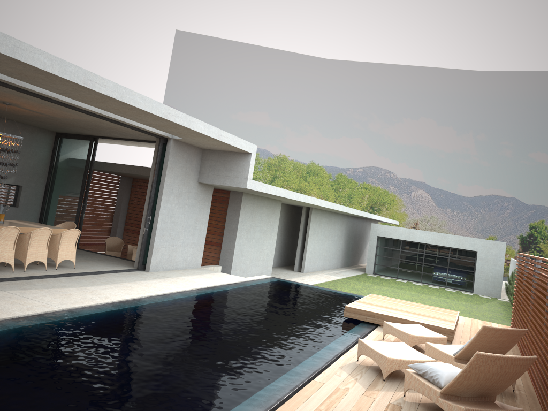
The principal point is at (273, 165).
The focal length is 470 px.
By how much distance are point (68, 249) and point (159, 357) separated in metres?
5.49

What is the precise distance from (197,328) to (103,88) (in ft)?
13.0

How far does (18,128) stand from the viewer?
13.1 meters

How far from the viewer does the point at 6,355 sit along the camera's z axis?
15.8 ft

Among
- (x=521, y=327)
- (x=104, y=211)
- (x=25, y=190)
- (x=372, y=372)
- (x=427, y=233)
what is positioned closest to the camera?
(x=372, y=372)

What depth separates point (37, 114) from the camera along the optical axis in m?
11.0

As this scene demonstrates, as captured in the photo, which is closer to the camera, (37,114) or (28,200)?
(37,114)

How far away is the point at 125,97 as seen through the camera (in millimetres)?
7885

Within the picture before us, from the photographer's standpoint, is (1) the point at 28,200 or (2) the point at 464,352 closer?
(2) the point at 464,352

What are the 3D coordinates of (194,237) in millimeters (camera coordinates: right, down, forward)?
(-2172, 1955, 12924)

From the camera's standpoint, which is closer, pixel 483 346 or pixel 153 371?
pixel 153 371

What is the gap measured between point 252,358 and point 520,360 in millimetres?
3018

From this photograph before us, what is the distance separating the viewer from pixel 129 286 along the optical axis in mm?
9217

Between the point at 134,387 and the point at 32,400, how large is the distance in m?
0.90

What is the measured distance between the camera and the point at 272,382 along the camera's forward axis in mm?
5168

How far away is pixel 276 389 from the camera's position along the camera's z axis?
4.96 meters

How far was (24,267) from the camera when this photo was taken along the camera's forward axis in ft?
29.6

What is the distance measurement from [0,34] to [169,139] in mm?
5945

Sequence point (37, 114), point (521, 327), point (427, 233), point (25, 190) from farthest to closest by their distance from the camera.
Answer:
point (427, 233) > point (25, 190) > point (37, 114) > point (521, 327)

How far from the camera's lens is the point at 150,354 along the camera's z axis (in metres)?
5.47

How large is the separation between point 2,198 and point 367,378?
11408mm

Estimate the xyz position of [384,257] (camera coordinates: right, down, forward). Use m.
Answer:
(6.08, 5.06, 26.03)

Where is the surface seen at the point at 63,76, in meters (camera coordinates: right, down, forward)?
(-2.99, -1.27, 6.73)
